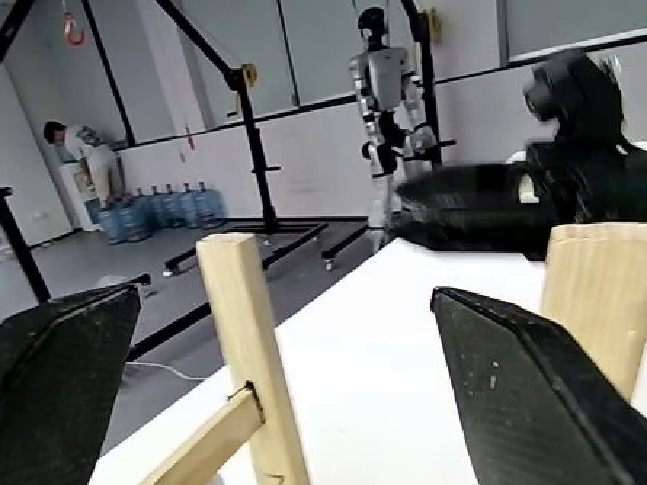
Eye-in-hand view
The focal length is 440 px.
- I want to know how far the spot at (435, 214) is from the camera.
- I'd estimate 25.7 centimetres.
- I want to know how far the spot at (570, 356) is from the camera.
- I'd estimate 6.5 centimetres.
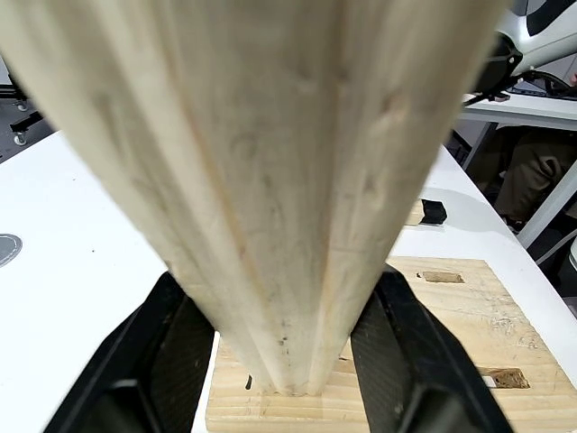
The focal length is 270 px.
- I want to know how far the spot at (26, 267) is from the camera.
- I'd estimate 24.7 centimetres.
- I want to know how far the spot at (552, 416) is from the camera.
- I'd estimate 14.2 centimetres.
